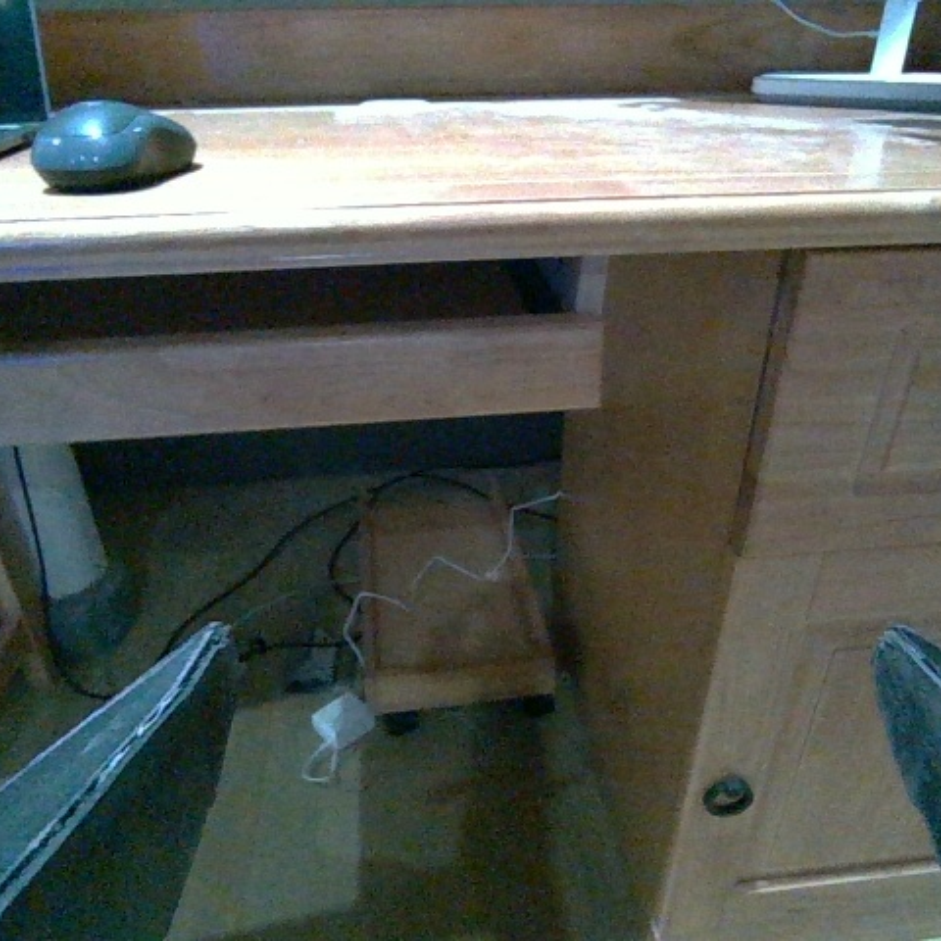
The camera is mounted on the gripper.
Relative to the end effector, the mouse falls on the left.
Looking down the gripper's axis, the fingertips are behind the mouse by 32.0 centimeters.
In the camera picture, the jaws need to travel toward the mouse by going up.
